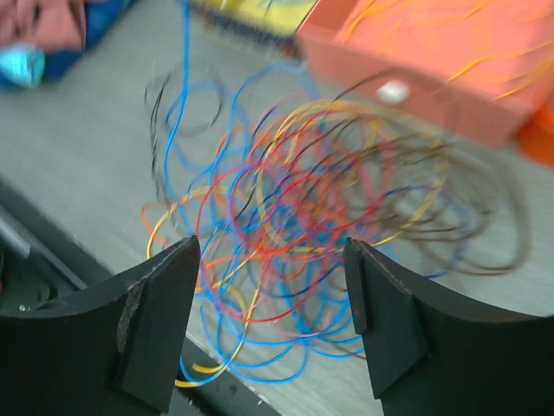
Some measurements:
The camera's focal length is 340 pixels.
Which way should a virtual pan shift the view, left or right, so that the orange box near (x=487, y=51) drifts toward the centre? Right
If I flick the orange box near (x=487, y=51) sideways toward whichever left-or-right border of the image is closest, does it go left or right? Right
